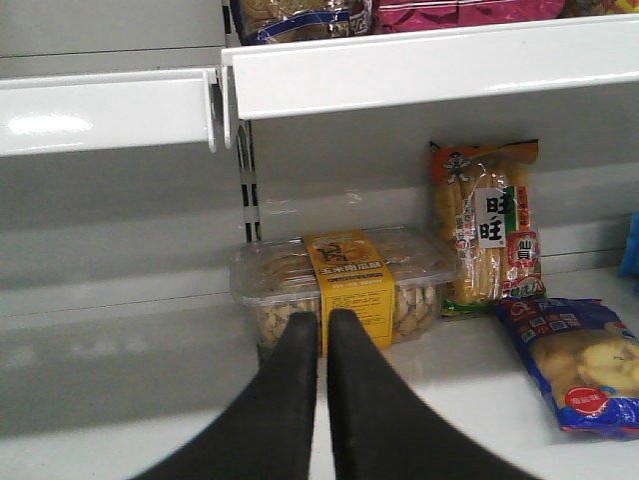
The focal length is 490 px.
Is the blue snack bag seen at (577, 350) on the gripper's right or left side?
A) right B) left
A

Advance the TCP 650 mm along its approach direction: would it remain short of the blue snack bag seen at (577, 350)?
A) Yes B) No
B

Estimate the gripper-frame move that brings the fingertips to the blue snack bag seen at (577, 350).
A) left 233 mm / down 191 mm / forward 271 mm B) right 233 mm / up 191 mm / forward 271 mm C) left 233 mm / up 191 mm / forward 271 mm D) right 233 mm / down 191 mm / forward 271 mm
D

